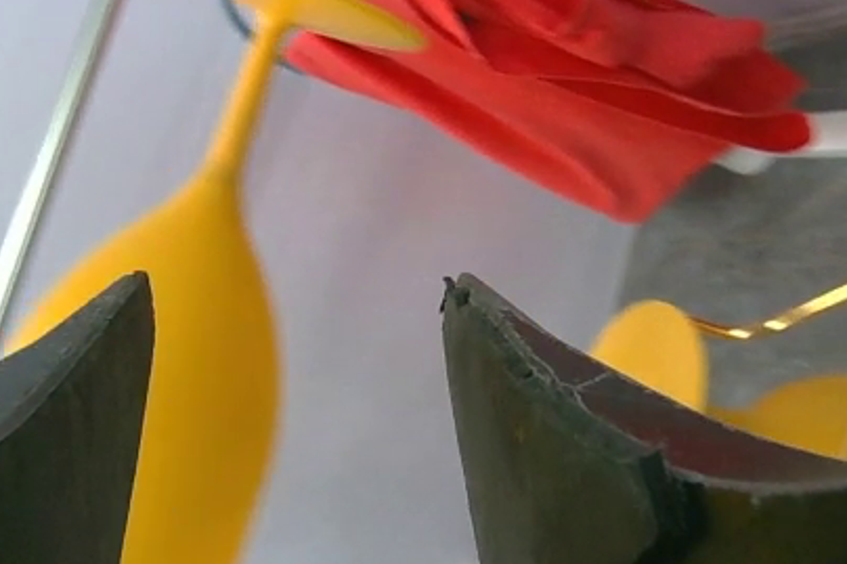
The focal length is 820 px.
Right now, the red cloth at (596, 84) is 0.42 meters from the gripper tips.
